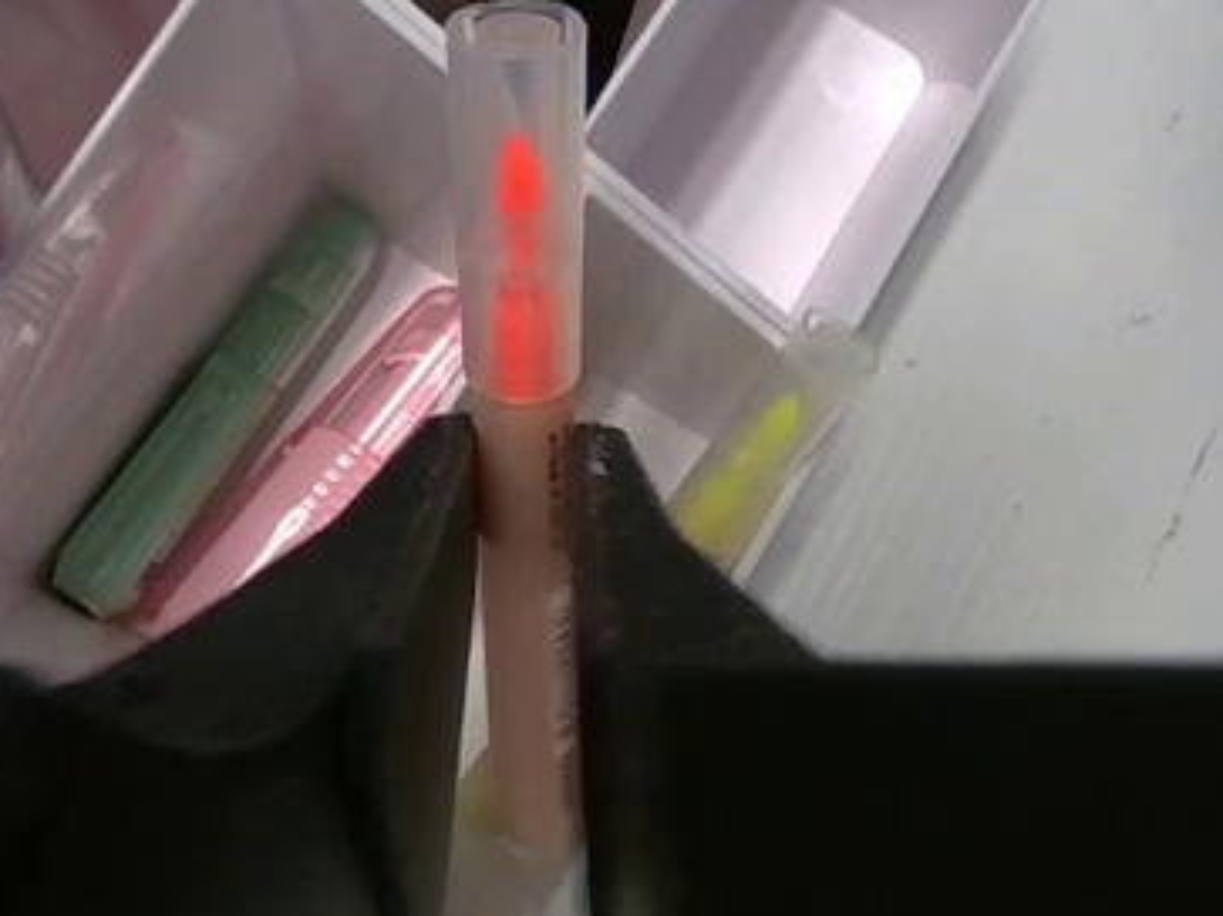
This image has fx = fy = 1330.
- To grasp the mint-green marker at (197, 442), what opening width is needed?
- 1.5 centimetres
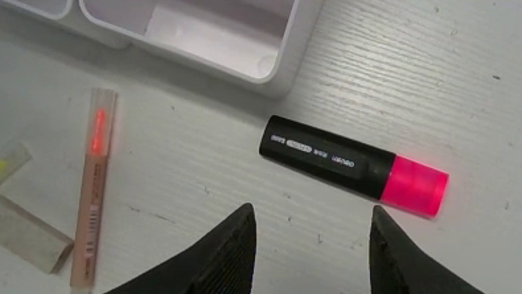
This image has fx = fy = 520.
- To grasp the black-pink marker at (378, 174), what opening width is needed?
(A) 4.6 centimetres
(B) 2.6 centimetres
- (B)
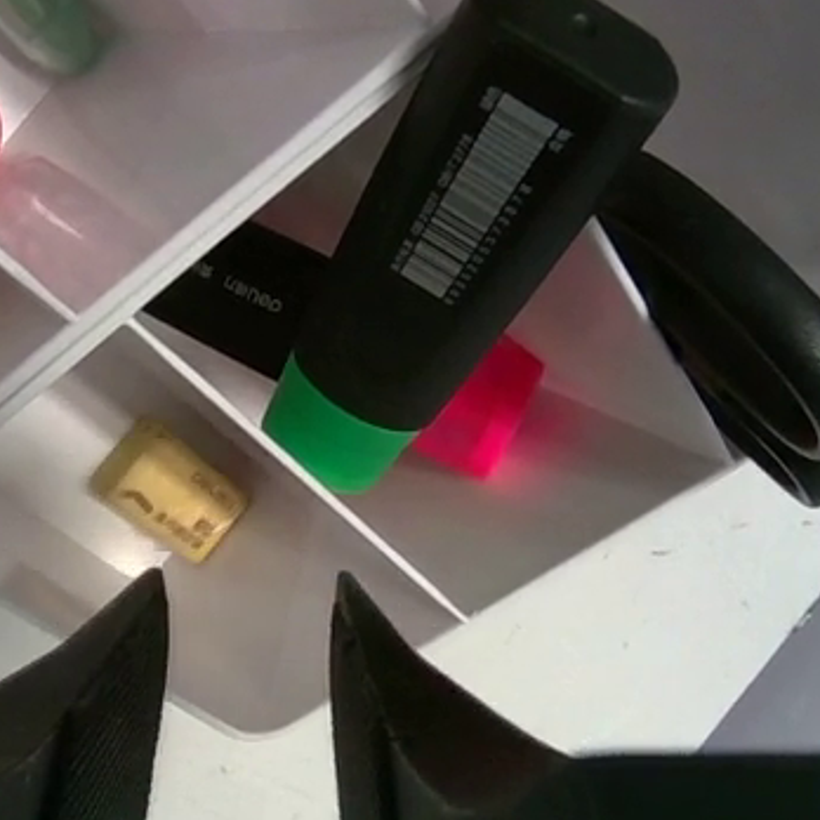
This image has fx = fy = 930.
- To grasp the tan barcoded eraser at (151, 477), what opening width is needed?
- 2.2 centimetres
